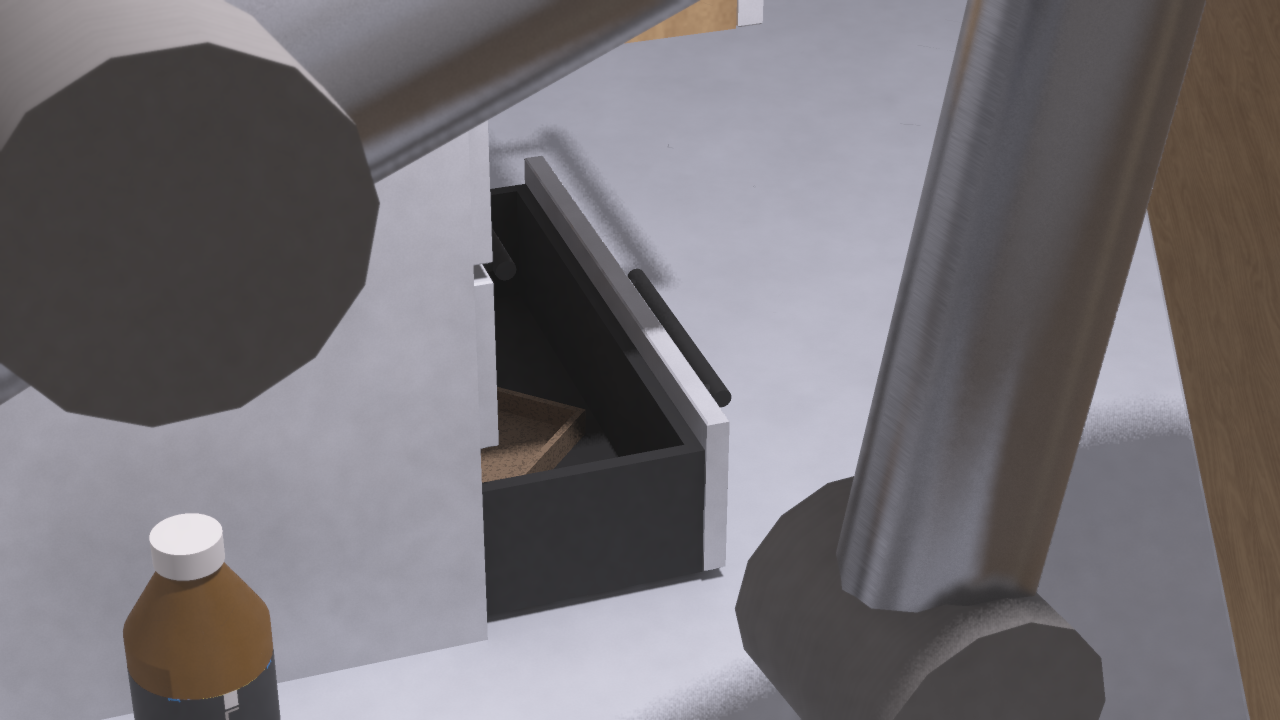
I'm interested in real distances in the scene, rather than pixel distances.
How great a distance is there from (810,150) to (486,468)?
0.47m

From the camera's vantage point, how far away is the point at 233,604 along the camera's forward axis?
0.96 meters

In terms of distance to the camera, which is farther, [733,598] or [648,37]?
[733,598]

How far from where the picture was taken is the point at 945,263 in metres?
0.85

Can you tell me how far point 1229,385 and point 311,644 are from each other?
2.01 m

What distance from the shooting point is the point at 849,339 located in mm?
1402

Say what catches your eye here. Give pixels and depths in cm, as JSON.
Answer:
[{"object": "bottle", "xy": [198, 633], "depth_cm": 95.4}]

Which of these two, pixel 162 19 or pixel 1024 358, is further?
pixel 1024 358

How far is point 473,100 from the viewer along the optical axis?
0.64 meters

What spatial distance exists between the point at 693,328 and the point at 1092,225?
60.2cm

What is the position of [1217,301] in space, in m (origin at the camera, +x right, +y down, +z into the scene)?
(0.778, -0.079, 3.090)

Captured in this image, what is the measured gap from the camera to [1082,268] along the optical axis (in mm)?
834

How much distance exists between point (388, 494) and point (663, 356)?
18.3 centimetres

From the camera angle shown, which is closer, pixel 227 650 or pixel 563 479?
pixel 227 650

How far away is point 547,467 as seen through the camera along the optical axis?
4.115ft

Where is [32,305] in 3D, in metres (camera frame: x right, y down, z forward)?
(-0.153, -0.014, 0.576)

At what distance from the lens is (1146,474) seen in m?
1.28

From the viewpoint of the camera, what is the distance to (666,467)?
1.15 m
